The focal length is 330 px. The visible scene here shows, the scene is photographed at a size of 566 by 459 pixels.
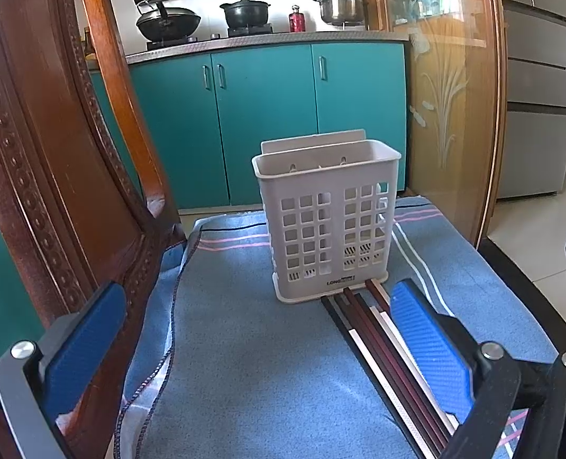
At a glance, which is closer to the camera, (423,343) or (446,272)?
(423,343)

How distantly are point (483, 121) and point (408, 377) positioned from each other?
864 millimetres

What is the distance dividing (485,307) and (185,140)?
130.5 cm

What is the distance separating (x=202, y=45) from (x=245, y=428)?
1.305m

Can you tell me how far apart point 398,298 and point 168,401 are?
215 millimetres

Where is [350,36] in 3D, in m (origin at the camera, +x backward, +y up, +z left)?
(-1.143, 0.776, -0.294)

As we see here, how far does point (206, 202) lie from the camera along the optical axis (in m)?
1.476

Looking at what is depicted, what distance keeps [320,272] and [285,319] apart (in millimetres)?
60

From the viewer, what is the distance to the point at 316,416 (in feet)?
0.727

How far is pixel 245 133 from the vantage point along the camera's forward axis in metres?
1.328

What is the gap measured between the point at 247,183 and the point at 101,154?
118.1 cm

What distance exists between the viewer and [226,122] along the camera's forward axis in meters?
1.301

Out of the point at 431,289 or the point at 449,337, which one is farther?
the point at 431,289

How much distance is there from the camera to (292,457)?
191 millimetres

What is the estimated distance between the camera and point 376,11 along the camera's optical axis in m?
1.416

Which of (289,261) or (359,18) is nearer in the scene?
(289,261)

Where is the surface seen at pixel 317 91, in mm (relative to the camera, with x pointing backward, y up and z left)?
(-1255, 564, -150)

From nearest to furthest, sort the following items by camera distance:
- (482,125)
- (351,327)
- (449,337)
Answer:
1. (449,337)
2. (351,327)
3. (482,125)

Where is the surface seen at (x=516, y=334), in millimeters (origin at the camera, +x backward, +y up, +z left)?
(-239, -106, -221)

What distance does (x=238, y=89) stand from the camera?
4.052 ft

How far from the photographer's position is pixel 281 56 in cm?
117.6

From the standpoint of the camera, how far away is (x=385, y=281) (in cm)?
35.6

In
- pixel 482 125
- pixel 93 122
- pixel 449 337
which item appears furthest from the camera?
pixel 482 125
